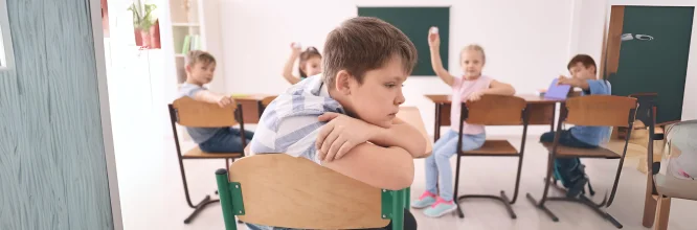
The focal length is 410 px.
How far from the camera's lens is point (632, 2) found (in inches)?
48.6

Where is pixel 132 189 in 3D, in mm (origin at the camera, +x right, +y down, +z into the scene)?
(-807, 279, 1528)

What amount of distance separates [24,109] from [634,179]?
186 centimetres

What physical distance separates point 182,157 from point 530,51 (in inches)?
106

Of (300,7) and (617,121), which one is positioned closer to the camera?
(617,121)

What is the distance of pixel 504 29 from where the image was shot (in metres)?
3.39

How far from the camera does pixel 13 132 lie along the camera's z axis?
1076 mm

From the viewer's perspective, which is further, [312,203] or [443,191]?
[443,191]

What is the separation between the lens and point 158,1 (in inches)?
61.5

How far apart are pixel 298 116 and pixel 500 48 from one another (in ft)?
10.3

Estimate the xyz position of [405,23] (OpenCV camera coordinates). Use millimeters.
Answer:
(517, -831, 3711)

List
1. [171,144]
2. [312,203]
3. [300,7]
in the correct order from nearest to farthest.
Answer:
[312,203], [171,144], [300,7]

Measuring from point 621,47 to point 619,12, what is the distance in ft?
0.37

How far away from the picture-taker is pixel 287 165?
73 cm

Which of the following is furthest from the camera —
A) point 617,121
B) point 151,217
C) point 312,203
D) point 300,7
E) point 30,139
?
point 300,7

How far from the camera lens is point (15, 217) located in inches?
43.6

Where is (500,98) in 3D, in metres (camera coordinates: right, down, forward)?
(0.78, -0.08, 2.10)

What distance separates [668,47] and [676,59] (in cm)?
4

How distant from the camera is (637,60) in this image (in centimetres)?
128

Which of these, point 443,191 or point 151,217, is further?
point 443,191

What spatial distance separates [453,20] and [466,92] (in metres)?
1.50

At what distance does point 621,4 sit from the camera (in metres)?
1.26

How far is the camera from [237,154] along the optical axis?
2244 mm
